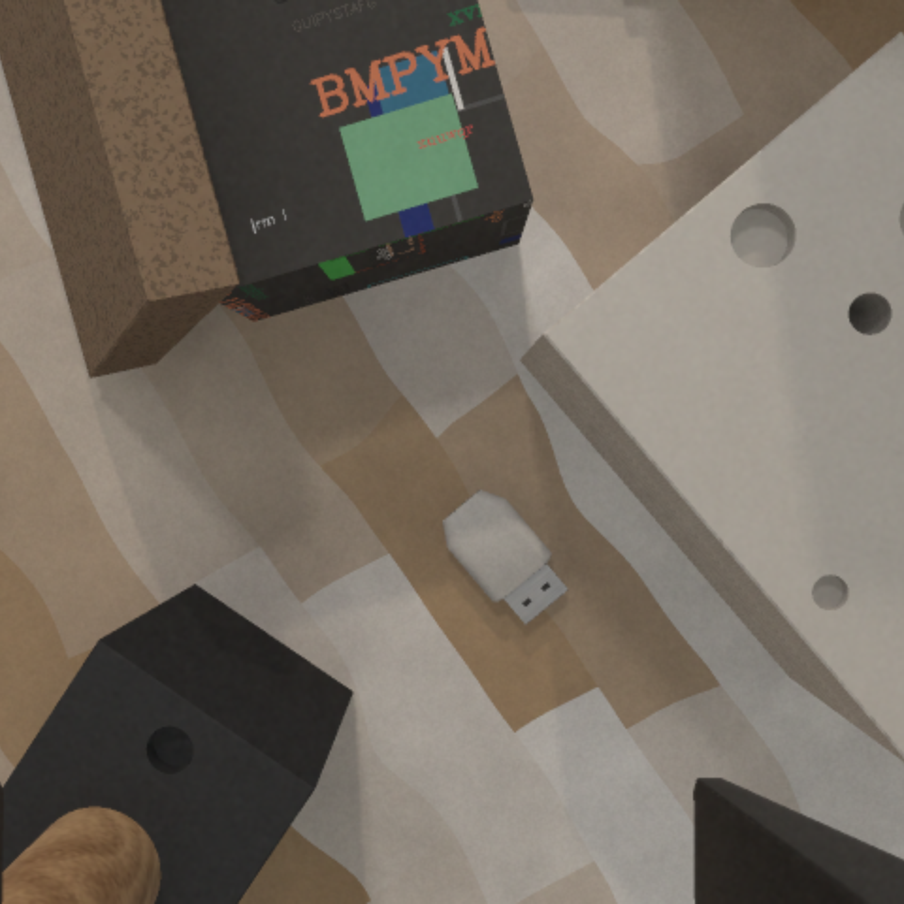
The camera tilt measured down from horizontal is 89°.
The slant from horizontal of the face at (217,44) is 0°.
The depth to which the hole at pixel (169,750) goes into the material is 0.2 in.
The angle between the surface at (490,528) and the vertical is 90°.
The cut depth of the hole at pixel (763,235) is 0.2 in.
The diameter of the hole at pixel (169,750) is 0.4 in.
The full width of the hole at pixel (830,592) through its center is 0.3 in.
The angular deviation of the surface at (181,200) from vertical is 62°.
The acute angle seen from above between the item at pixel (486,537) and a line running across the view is 50°.
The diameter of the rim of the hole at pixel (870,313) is 0.3 in.
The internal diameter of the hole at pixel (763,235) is 0.5 in.
